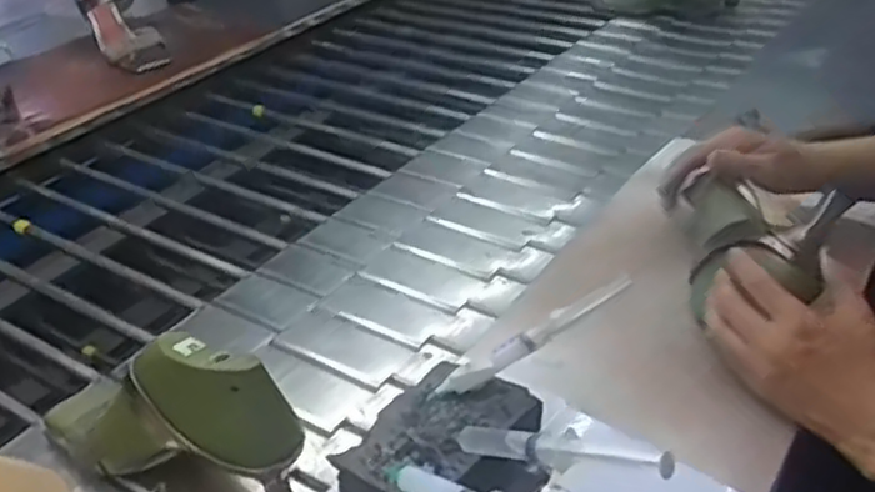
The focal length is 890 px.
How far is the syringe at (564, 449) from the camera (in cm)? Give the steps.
Endpoints: (456, 437), (674, 470)
Physical size ≈ 13.4 cm
Size in pixels = √((674 − 456)² + (470 − 437)²) = 220 px
Distance = focal length × physical size / size in pixels = 890 × 13.4 / 220 = 54.2 cm
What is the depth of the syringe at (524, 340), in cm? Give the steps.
Endpoints: (437, 393), (631, 281)
Physical size ≈ 16.2 cm
Size in pixels = √((631 − 437)² + (393 − 281)²) = 224 px
Distance = focal length × physical size / size in pixels = 890 × 16.2 / 224 = 64.4 cm
